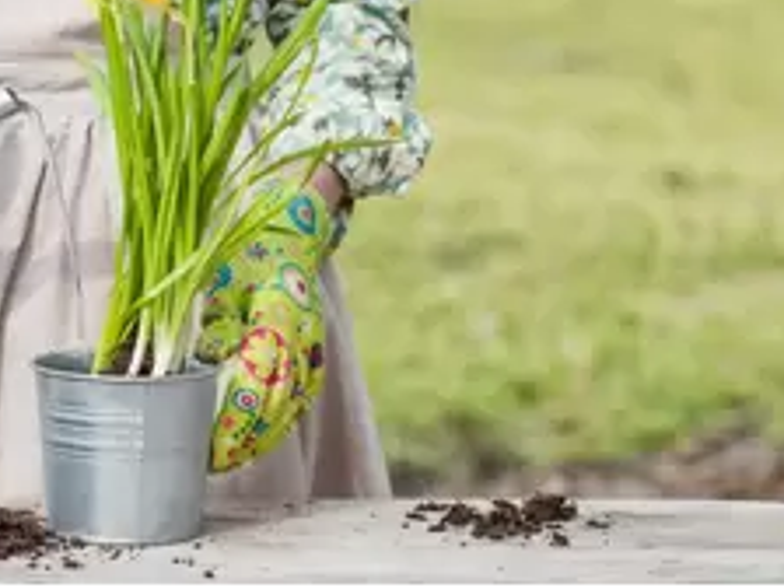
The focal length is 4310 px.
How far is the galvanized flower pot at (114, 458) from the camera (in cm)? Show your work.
Edges: (85, 348), (85, 543)
True size ≈ 11.1 cm
Apparent size = 543 − 348 = 195 px
Distance = focal length × true size ÷ apparent size = 4310 × 11.1 ÷ 195 = 245.3 cm
